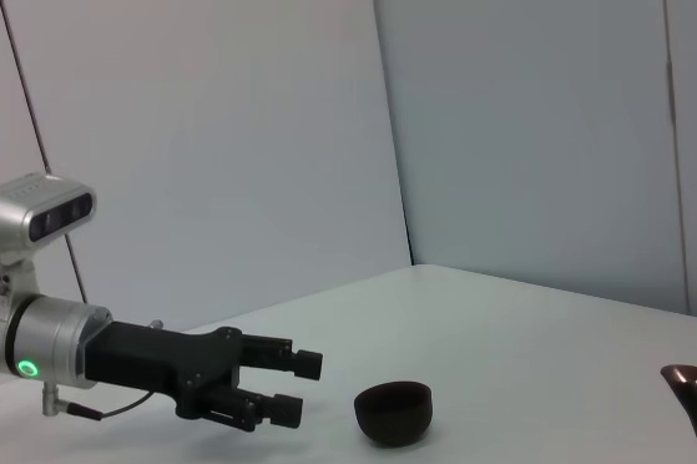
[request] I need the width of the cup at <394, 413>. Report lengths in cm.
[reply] 4.9 centimeters.
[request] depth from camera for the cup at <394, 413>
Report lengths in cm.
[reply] 46.7 centimeters.
